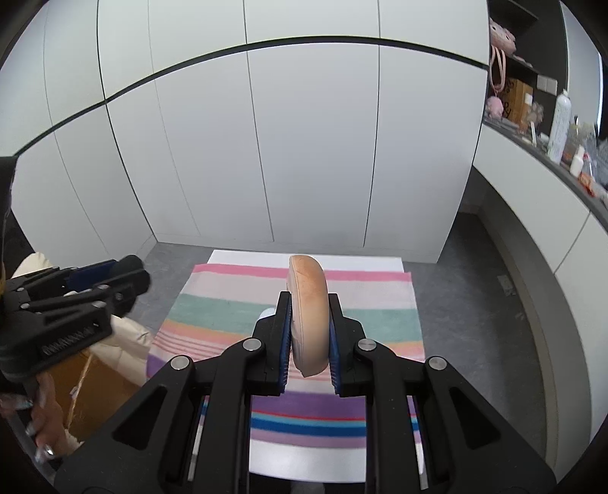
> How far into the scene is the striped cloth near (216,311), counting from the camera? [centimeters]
51.0 cm
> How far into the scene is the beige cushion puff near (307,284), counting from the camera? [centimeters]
10.1 cm
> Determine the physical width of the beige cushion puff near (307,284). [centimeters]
1.5 cm
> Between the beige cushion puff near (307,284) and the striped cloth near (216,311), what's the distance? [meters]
0.485 m
